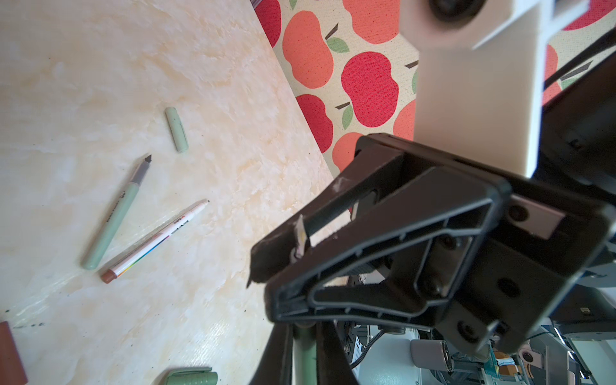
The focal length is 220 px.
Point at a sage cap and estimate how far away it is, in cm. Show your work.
Pixel: (177, 129)
Endpoints: (170, 107), (183, 151)
Size in pixels = √((183 - 170)² + (151 - 107)²) = 46 px
Actual size ≈ 5.8 cm
Distance from the camera = focal length × actual size / size in pixels = 220 × 5.8 / 46 = 27.7 cm
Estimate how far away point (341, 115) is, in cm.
65.6
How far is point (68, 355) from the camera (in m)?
0.169
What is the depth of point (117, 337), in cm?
19.4
